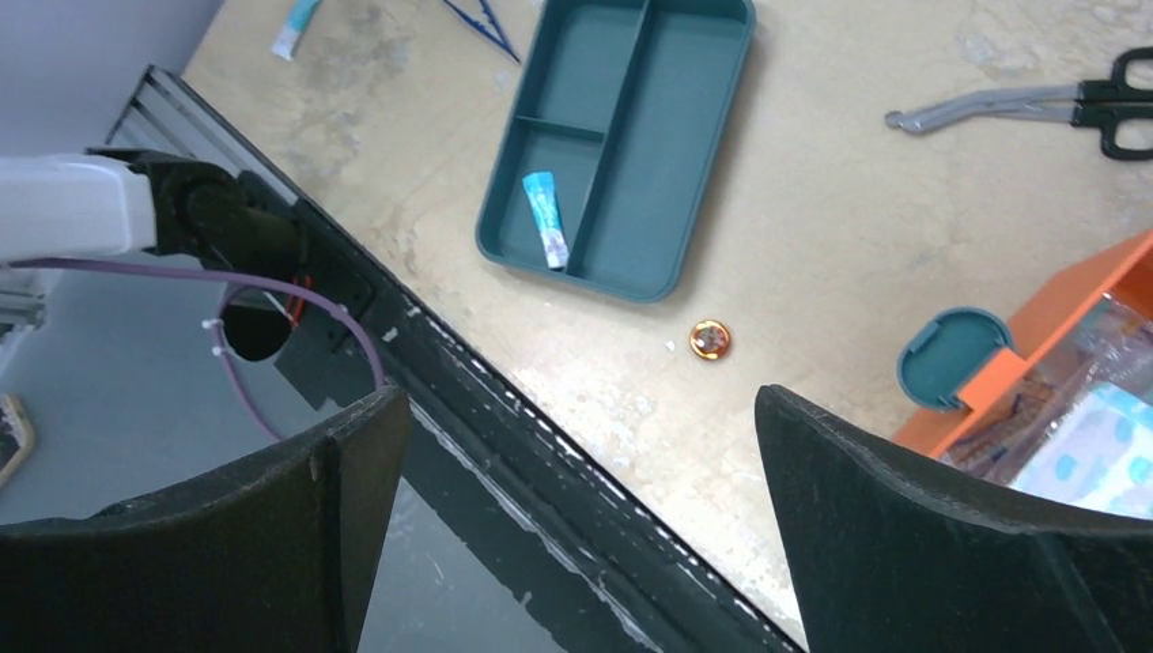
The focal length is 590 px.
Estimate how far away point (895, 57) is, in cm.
37.2
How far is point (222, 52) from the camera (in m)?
0.584
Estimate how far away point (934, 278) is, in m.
0.355
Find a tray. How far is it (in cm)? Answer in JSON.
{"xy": [630, 80], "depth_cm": 41.9}
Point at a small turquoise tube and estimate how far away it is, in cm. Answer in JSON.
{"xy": [539, 182], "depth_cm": 44.4}
